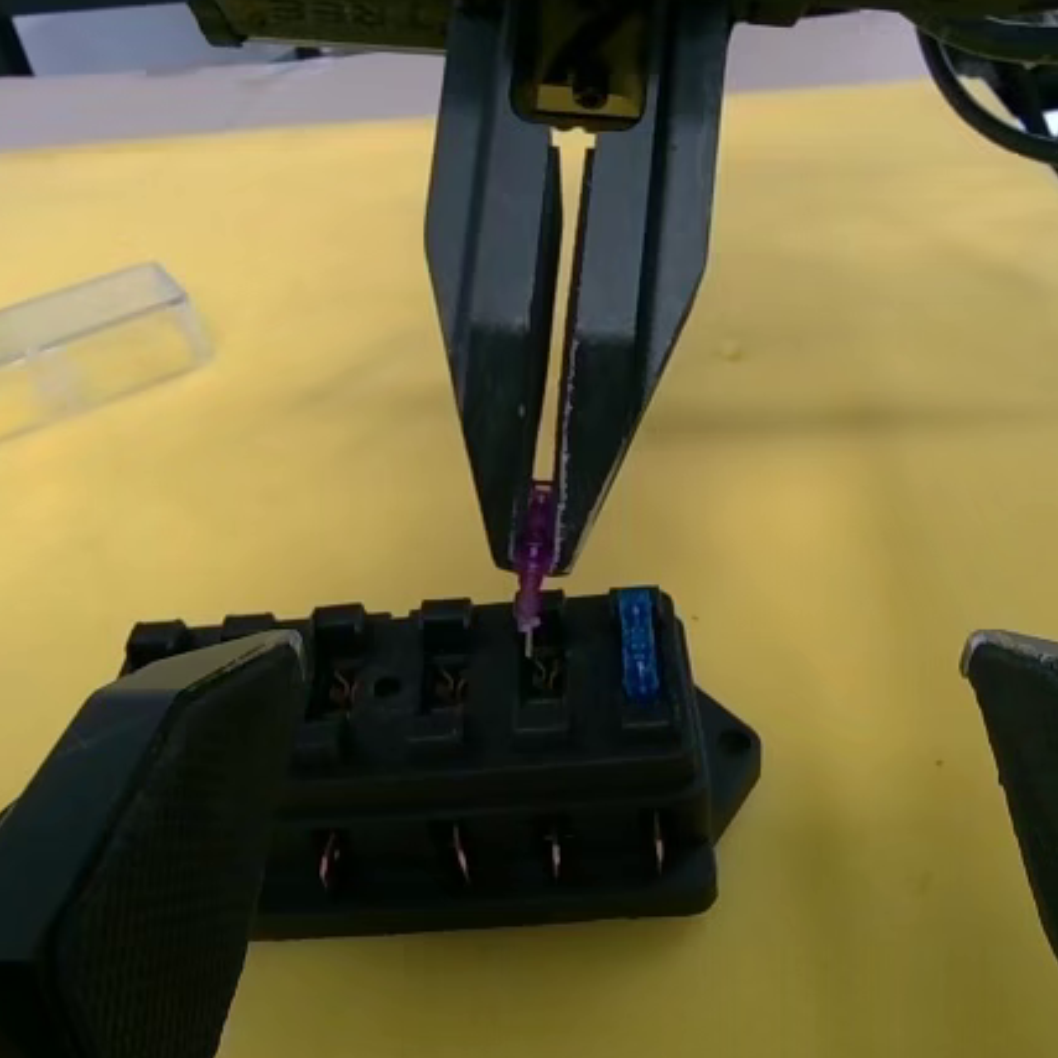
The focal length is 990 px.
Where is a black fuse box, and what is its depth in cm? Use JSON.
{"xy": [484, 781], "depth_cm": 13.4}
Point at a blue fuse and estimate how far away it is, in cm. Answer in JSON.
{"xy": [638, 640], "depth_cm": 14.5}
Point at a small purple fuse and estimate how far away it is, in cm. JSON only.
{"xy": [533, 546], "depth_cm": 13.0}
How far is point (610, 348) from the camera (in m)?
0.119
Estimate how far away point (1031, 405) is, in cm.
24.0
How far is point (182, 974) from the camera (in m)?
0.072
